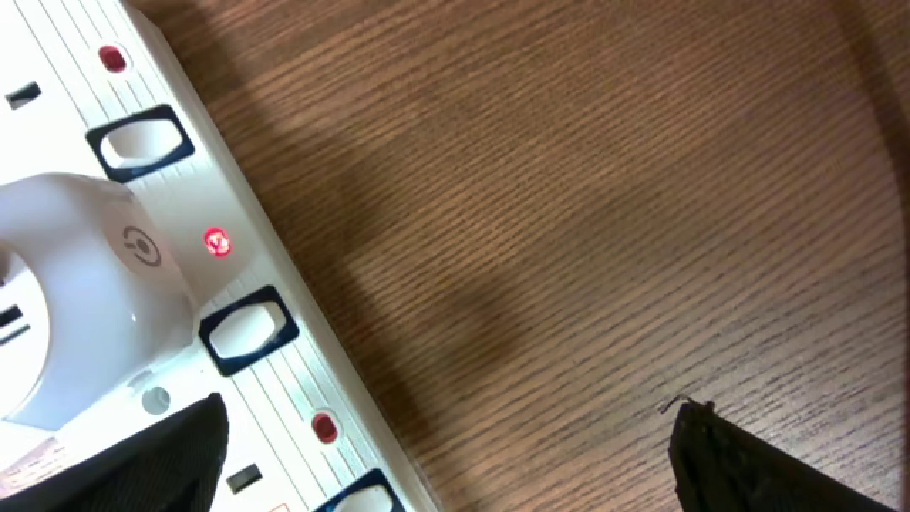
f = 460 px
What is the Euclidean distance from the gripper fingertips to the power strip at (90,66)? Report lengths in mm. 124 mm
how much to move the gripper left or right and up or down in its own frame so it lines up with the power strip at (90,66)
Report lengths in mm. left 91 mm, up 67 mm
